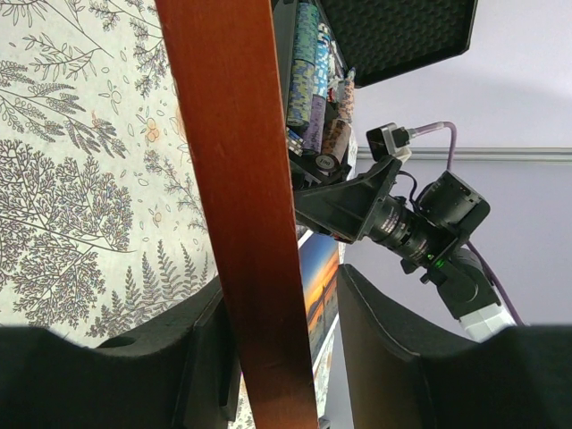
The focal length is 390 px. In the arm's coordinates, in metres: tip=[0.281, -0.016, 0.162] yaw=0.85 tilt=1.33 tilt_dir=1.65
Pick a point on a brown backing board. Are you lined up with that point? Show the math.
Brown backing board: at (218, 31)
Spot straight below the gripper: (16, 244)
Error right in the image ≈ -0.078 m, after correcting for the viewing angle (in raw pixels, the point is right of the landing spot)
Error up in the image ≈ 0.058 m
Image right, in the arm's axes = (cos(yaw), sin(yaw)) = (cos(0.85), sin(0.85)) = (0.660, 0.751)
Image up, in the arm's axes = (-sin(yaw), cos(yaw)) = (-0.751, 0.660)
Move = error right × image right + error up × image up = -0.078 × (0.660, 0.751) + 0.058 × (-0.751, 0.660) = (-0.095, -0.020) m
New position = tip + move = (0.281, -0.016) + (-0.095, -0.020) = (0.186, -0.036) m
Length of the move = √((-0.095)² + (-0.020)²) = 0.097 m
Lined up (within 0.02 m)? 0.097 ≥ 0.02, so no
